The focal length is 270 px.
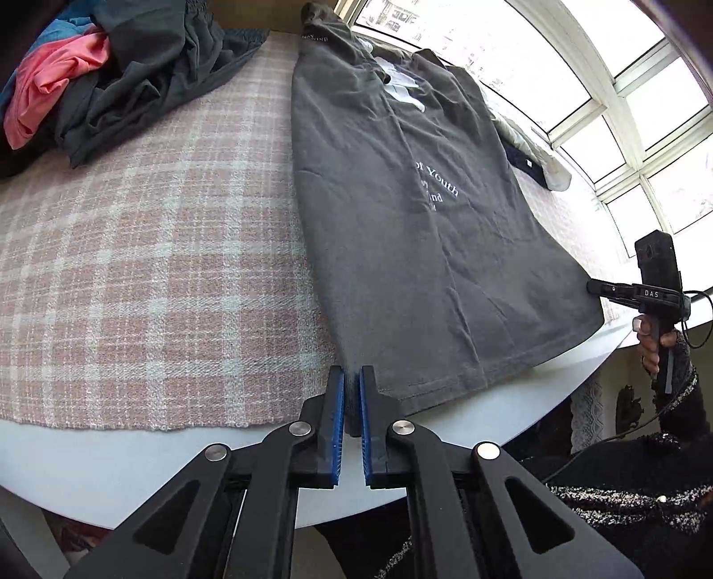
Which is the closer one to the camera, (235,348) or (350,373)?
(350,373)

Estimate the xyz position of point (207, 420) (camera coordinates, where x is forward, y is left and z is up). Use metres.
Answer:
(0.147, 0.094, -0.077)

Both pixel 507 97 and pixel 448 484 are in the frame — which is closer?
pixel 448 484

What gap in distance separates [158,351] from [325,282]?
0.12m

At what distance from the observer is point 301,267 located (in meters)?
0.20

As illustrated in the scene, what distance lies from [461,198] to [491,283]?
96 mm

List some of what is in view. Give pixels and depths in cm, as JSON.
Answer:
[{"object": "dark grey T-shirt", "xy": [401, 214], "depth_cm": 19.3}, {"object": "pink plaid tablecloth", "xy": [156, 232], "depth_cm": 16.8}]

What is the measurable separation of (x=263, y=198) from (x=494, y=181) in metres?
0.28

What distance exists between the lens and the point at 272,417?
0.16m

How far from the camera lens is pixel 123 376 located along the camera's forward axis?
0.13m

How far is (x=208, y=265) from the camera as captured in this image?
0.18 m

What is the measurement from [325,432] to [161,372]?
0.14m

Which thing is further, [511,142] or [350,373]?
[511,142]

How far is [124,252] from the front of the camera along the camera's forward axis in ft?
0.50

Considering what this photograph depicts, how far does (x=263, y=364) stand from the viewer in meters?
0.17

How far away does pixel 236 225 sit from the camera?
0.637 feet

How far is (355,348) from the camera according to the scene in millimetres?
138

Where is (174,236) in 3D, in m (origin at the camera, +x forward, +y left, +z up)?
(0.174, 0.137, 0.050)
